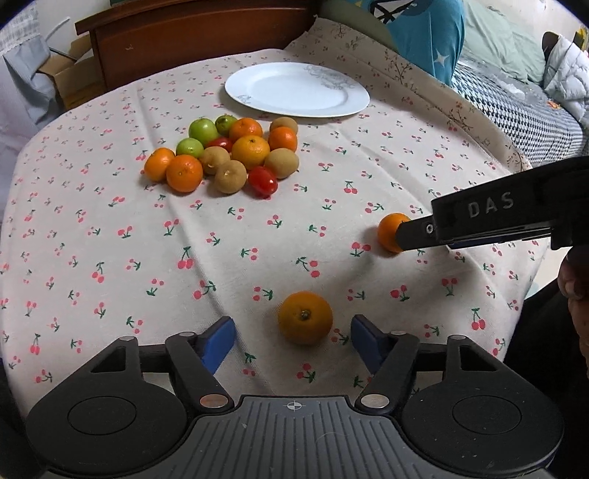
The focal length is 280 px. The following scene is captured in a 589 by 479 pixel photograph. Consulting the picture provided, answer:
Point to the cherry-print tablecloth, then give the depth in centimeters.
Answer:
(258, 228), 20.7 centimeters

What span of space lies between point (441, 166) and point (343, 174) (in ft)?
0.424

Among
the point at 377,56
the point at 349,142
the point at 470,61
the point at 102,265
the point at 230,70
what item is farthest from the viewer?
the point at 470,61

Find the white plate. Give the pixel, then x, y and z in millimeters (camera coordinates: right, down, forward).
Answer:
(258, 97), at (-49, -207, 318)

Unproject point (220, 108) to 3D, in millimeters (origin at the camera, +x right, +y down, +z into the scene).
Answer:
(-97, -187, 310)

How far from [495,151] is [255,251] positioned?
357 mm

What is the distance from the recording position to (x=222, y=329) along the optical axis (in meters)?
0.125

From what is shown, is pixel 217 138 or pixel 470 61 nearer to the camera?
pixel 217 138

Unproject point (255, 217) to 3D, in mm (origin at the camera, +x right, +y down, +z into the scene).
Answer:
(-31, -29, 212)

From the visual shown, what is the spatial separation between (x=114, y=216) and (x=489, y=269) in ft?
1.095

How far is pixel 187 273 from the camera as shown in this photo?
18.2 centimetres

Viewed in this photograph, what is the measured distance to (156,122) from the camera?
0.285 meters

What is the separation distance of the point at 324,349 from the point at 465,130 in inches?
14.23

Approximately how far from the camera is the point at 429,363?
0.281ft

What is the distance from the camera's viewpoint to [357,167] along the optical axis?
0.257 metres

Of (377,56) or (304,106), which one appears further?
(377,56)

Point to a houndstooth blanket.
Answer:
(515, 122)

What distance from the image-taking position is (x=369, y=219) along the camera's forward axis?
21.9cm

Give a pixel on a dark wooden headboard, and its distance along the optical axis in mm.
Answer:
(191, 41), 380 mm

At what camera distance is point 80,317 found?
0.155m

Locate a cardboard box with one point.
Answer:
[70,77]

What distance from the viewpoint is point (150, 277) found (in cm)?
17.8
